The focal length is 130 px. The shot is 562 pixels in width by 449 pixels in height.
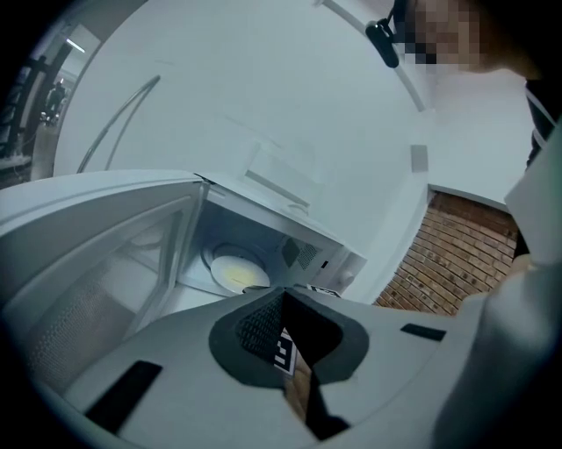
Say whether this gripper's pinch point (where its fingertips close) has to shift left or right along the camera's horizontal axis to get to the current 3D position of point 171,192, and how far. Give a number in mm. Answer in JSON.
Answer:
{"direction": "left", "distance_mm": 119}

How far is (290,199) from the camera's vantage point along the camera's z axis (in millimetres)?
575

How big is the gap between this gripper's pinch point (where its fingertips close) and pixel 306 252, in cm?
26.3

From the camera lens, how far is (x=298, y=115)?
48.0cm

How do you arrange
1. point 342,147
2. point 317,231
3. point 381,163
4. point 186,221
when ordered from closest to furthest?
point 186,221, point 317,231, point 342,147, point 381,163

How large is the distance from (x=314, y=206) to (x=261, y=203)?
0.446 metres

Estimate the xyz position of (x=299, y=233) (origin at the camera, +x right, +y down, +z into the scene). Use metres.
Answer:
(0.038, 0.021, 0.285)

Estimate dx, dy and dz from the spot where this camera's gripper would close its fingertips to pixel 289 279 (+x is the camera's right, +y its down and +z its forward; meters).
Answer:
(0.013, 0.111, 0.266)

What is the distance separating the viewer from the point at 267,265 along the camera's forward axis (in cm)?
46.6

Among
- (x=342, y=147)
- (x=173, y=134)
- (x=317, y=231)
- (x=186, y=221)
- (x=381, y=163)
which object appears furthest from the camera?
(x=381, y=163)

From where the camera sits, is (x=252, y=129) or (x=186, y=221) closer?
(x=186, y=221)

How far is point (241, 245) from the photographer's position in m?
0.475

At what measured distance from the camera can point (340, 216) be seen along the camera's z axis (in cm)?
70.9

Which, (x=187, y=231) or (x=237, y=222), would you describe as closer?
(x=187, y=231)

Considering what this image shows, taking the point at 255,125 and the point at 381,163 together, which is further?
the point at 381,163

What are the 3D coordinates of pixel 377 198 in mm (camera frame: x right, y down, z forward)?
(623, -169, 758)

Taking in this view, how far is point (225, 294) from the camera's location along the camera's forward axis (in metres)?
0.298

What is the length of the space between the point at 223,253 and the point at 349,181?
0.690 metres

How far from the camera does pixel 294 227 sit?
276mm

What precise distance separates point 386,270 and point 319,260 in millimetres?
923

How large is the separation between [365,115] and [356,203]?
52.1 centimetres

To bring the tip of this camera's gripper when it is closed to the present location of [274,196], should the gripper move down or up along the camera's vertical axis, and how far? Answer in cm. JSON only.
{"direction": "up", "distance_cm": 16.9}

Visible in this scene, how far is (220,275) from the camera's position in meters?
0.308

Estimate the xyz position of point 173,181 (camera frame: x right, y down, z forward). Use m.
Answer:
(-0.106, -0.041, 0.105)

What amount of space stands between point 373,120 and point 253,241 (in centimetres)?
94.5

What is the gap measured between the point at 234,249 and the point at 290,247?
0.189 meters

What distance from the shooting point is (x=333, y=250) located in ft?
1.042
